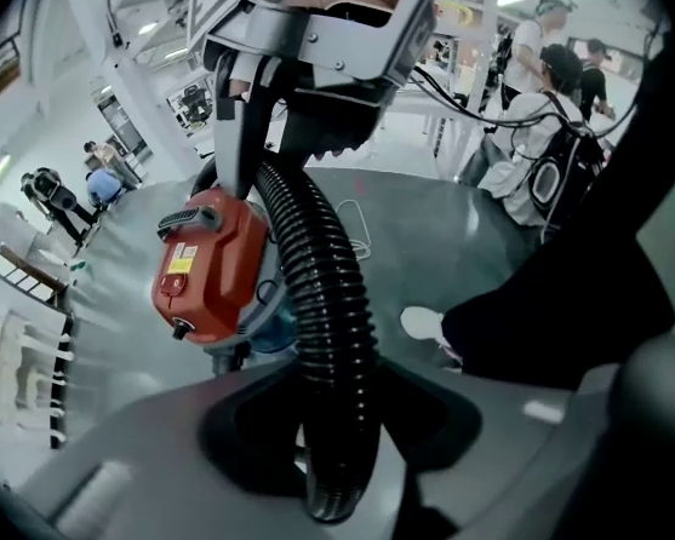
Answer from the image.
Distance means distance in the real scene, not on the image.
Operator: Find the distance between pixel (187, 154) and pixel (345, 214). Answer in a sentence.
Robot: The vector from pixel (187, 154) to pixel (345, 214) has a length of 1.525 m.
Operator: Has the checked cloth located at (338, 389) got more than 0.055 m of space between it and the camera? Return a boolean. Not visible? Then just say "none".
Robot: none
Operator: Work out which of the hose located at (333, 303) and pixel (264, 227) is closer to the camera. Answer in a sentence. Not visible? Then just say "none".
Robot: Of the hose located at (333, 303) and pixel (264, 227), the one in front from the camera's view is the hose located at (333, 303).
